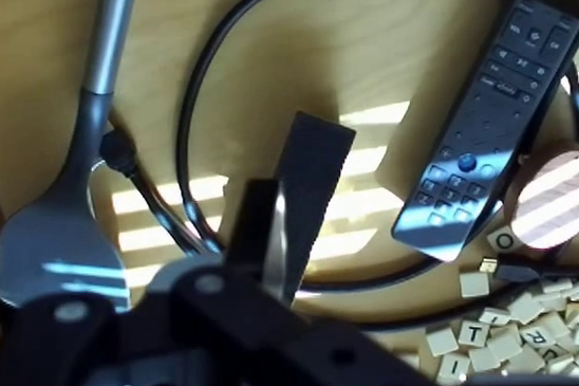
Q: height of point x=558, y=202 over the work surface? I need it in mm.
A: About 28 mm.
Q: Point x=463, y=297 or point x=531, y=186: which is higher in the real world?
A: Point x=531, y=186.
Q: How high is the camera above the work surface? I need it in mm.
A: About 466 mm.
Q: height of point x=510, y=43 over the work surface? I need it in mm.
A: About 25 mm.
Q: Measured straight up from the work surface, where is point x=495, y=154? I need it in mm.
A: About 24 mm.
